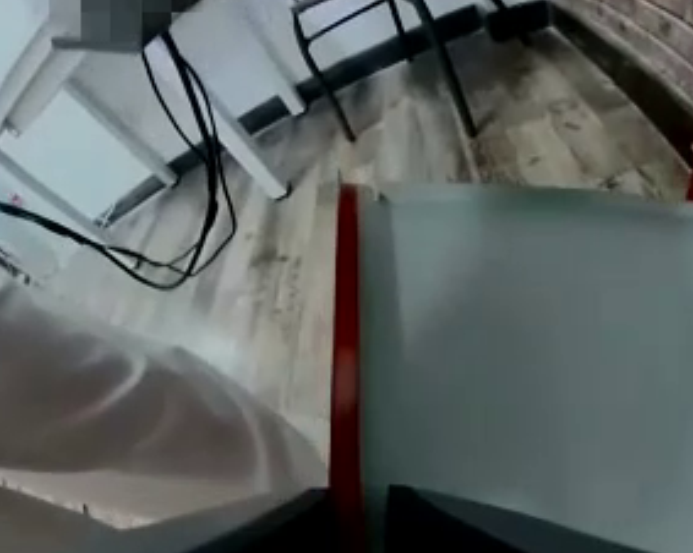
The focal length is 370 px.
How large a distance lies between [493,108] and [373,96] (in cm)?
48.6

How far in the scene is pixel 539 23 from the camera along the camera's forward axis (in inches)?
37.52

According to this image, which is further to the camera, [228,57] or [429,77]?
[228,57]

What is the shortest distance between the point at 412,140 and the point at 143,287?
1.070 metres

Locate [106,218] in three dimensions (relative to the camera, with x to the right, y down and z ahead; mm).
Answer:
(-1437, -366, 2024)

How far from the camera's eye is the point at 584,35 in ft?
2.482

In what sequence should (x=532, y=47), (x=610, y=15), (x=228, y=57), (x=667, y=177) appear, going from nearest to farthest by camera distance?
(x=667, y=177) → (x=610, y=15) → (x=532, y=47) → (x=228, y=57)

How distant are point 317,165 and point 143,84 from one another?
0.965 m

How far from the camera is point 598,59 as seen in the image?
726mm

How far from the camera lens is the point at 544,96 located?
780 mm

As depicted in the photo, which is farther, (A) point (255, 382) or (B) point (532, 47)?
(B) point (532, 47)

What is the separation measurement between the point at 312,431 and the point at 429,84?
1.029m

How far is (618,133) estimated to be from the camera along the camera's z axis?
2.005 feet

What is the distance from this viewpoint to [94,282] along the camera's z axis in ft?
5.518

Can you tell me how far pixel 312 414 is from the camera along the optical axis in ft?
2.051

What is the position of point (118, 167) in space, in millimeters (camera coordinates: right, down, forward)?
(-1178, -581, 1749)

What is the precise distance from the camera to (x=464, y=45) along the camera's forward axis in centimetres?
112.2

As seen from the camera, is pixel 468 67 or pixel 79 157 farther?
pixel 79 157

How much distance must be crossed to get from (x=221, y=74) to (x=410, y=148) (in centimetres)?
87.9

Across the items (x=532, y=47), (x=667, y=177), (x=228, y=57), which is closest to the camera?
(x=667, y=177)

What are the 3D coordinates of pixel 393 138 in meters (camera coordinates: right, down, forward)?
(0.124, -0.380, 0.984)

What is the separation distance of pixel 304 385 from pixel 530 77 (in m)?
0.935

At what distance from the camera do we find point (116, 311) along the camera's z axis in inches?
51.98
